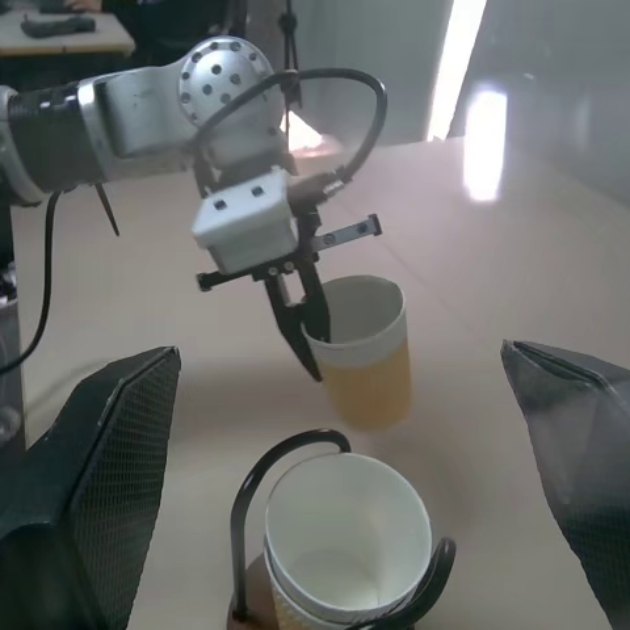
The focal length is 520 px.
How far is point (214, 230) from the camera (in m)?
0.238
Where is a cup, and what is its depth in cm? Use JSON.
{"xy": [364, 361], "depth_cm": 30.2}
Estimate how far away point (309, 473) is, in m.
0.255
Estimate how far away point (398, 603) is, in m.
0.205
